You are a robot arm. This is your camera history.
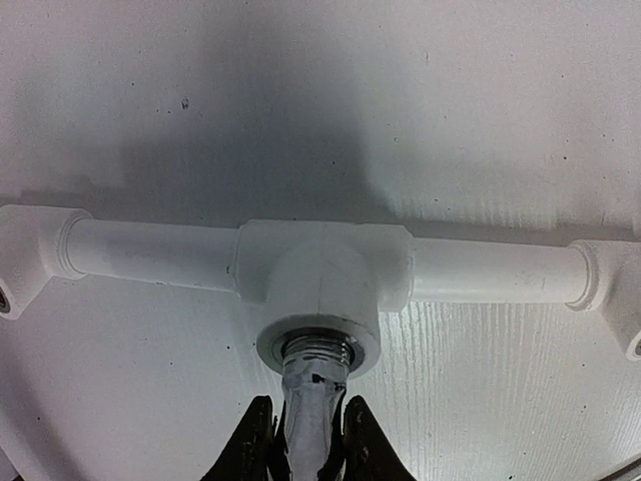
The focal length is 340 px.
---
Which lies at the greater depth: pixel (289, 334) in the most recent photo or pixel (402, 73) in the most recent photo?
Pixel (402, 73) in the most recent photo.
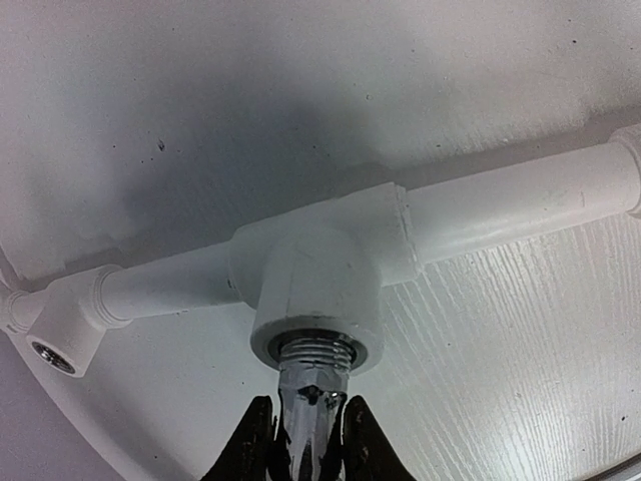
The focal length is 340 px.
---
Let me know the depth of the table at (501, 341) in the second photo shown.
135 mm.
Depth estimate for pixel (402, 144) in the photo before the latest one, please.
138 mm.
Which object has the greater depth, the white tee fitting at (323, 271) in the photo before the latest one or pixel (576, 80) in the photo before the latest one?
Pixel (576, 80) in the photo before the latest one.
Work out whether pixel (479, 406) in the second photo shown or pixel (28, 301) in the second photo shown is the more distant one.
Pixel (28, 301) in the second photo shown.
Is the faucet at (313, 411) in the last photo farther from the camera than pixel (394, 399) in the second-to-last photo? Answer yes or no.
No.
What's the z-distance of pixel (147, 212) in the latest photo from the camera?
158 mm.
